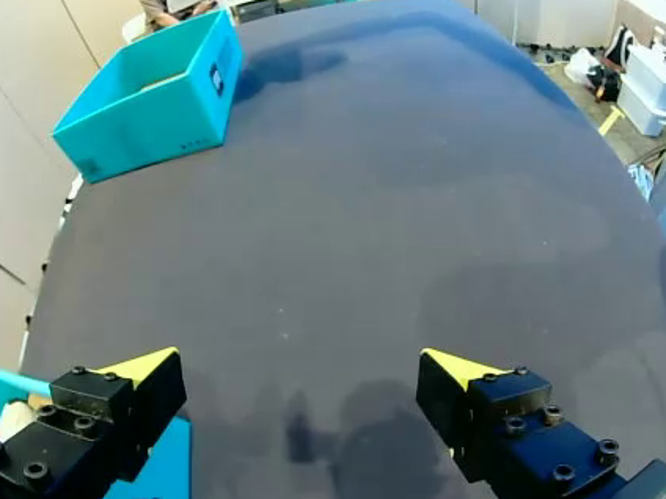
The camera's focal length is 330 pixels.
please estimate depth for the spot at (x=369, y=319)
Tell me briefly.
31.8 cm.
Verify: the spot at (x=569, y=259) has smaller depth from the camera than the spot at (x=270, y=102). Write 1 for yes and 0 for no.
1
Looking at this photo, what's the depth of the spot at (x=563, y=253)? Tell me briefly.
31.8 cm.
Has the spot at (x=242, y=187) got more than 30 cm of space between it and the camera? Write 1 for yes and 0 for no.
1
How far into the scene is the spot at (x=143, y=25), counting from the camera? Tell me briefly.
Looks like 154.3 cm.
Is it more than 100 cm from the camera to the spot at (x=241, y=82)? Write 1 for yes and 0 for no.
0
